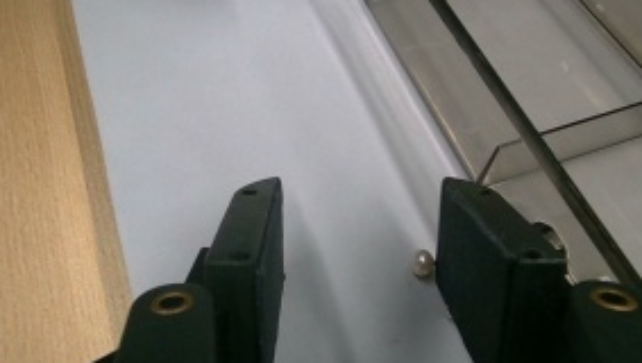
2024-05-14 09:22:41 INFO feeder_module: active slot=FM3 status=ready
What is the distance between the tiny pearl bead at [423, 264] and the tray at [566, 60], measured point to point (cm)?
8.3cm
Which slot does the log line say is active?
FM3
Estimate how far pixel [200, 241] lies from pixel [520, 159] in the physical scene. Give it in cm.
7.7cm
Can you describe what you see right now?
My two black gripper jaws are over a pale surface, with a tiny shiny rounded object by the right jaw, a clear container on the right and wood on the left.
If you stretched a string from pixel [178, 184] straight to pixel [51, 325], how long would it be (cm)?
4.7cm
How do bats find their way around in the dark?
Many bats use echolocation, making calls and listening for the echoes.
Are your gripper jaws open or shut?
Open
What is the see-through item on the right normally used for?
Holding or storing things
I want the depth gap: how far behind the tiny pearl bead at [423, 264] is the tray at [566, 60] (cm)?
3.6cm
